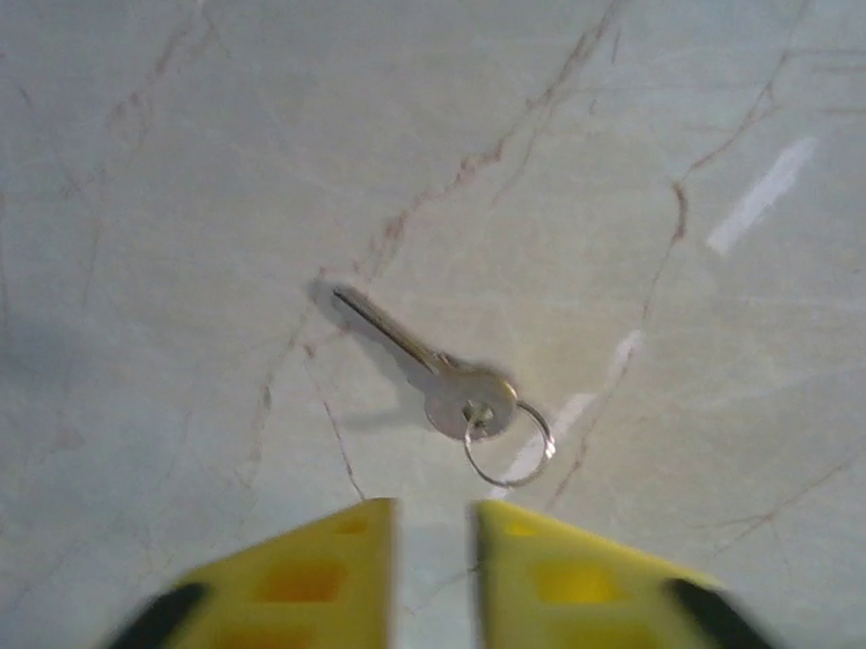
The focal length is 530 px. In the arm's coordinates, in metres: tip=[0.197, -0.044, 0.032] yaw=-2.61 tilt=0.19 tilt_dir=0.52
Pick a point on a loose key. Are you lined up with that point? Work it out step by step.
Loose key: at (453, 386)
Spot straight below the gripper: (455, 439)
Offset right in the image ≈ 0.000 m
Offset up in the image ≈ 0.014 m
Image right, in the arm's axes = (cos(yaw), sin(yaw)) = (cos(-2.61), sin(-2.61)) = (-0.862, -0.507)
Image up, in the arm's axes = (-sin(yaw), cos(yaw)) = (0.507, -0.862)
Move = offset right × image right + offset up × image up = 0.000 × (-0.862, -0.507) + 0.014 × (0.507, -0.862) = (0.007, -0.012) m
New position = tip + move = (0.197, -0.044) + (0.007, -0.012) = (0.204, -0.056) m
Length of the move = √(0.007² + (-0.012)²) = 0.014 m
Lined up (within 0.02 m)? 0.014 < 0.02, so yes
